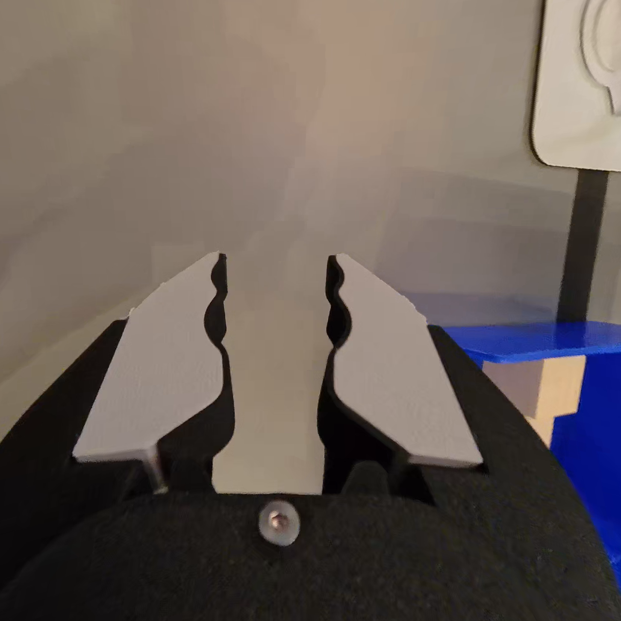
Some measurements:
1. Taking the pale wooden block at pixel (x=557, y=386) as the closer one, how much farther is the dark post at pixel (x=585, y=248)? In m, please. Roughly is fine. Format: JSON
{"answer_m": 0.07}
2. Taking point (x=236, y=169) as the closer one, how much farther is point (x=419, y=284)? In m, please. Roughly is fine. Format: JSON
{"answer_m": 0.08}
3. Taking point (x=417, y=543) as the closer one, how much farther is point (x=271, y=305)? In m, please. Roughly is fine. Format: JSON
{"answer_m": 0.19}
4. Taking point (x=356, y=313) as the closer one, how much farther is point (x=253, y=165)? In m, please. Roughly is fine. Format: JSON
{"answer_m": 0.11}
